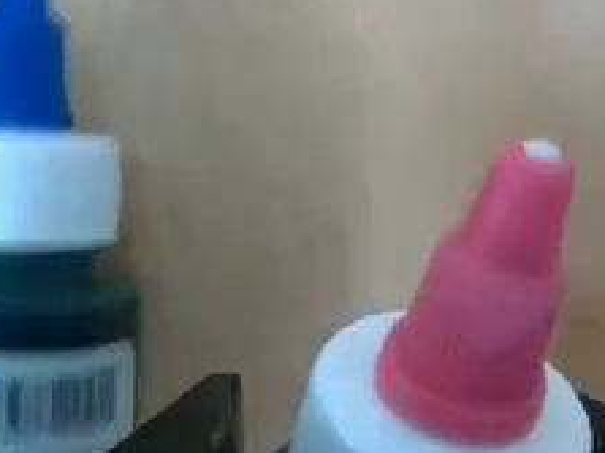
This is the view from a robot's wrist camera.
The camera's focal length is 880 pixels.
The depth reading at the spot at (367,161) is 13.3cm.
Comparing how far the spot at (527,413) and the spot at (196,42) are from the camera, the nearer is the spot at (527,413).
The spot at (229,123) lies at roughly 13.5cm from the camera.
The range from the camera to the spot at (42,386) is 11.1cm.
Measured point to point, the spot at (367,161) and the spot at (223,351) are 3.7cm apart.
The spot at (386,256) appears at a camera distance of 13.4cm.
